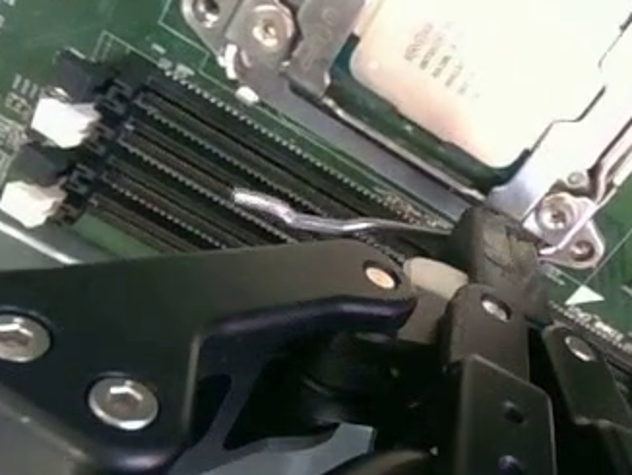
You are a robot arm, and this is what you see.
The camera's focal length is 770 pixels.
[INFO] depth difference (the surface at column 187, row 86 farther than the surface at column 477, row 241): 3 centimeters
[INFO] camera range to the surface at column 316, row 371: 11 centimeters
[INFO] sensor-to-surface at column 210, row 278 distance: 10 centimeters
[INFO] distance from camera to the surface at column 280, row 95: 16 centimeters
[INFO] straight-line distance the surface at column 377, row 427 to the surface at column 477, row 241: 5 centimeters
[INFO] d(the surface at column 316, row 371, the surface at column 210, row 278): 2 centimeters
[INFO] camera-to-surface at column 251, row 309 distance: 9 centimeters
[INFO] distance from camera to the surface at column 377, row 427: 11 centimeters
